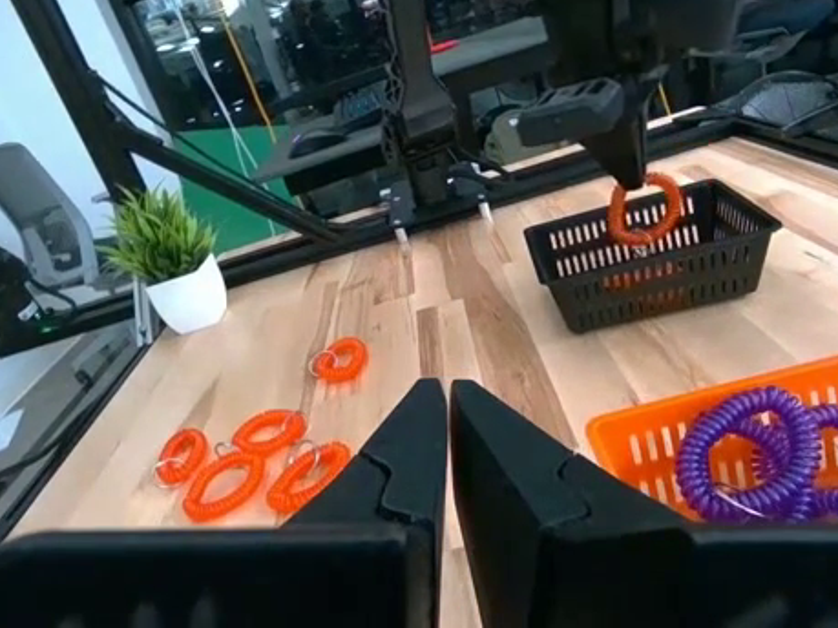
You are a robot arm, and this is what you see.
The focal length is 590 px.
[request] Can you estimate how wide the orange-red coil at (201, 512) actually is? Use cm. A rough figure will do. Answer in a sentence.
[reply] The orange-red coil at (201, 512) is roughly 6 centimetres across.
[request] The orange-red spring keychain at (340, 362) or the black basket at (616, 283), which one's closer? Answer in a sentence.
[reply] Measured from the camera, the closer of the black basket at (616, 283) and the orange-red spring keychain at (340, 362) is the black basket.
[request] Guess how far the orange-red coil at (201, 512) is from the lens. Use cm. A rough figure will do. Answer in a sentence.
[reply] Along the camera's viewing axis, the orange-red coil at (201, 512) is 38 centimetres out.
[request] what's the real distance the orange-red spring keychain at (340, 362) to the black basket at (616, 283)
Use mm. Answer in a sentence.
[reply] The segment joining the orange-red spring keychain at (340, 362) and the black basket at (616, 283) has a length of 234 millimetres.
